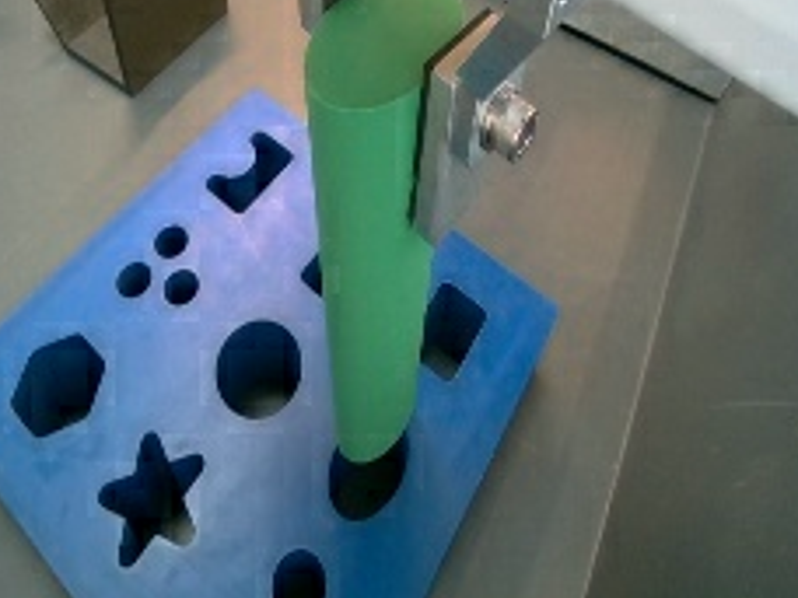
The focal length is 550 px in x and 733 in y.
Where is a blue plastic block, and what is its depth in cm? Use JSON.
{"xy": [159, 421], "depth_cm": 25.9}
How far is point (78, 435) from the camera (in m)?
0.254
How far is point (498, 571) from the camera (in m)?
0.281
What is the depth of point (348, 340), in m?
0.175
